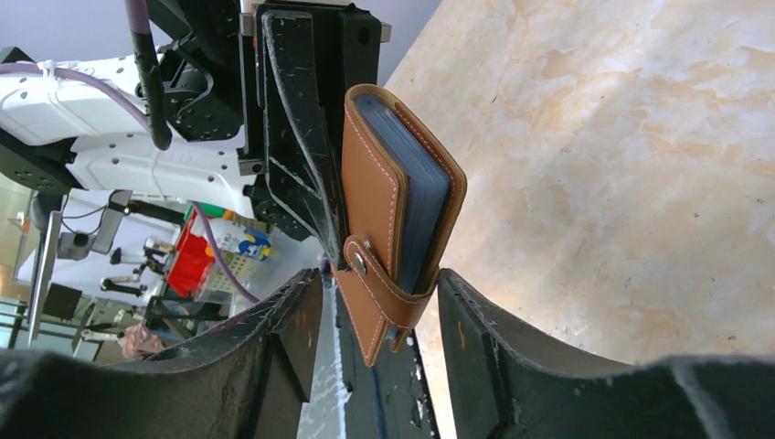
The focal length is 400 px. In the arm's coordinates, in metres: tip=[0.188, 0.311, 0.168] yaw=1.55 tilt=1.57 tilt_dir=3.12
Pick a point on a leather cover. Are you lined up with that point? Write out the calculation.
Leather cover: pixel (383, 306)
Spot straight below the gripper: (377, 276)
Gap right in the image ≈ -0.008 m
Gap up in the image ≈ -0.006 m
Image right, in the arm's axes = (cos(yaw), sin(yaw)) = (cos(1.55), sin(1.55)) = (0.021, 1.000)
Image up, in the arm's axes = (-sin(yaw), cos(yaw)) = (-1.000, 0.021)
Move = gap right * image right + gap up * image up = -0.008 * (0.021, 1.000) + (-0.006) * (-1.000, 0.021) = (0.006, -0.008) m
New position = tip + move = (0.188, 0.311) + (0.006, -0.008) = (0.194, 0.303) m
Length of the move = sqrt(0.006^2 + (-0.008)^2) = 0.010 m
Lined up (within 0.02 m)? 0.010 < 0.02, so yes
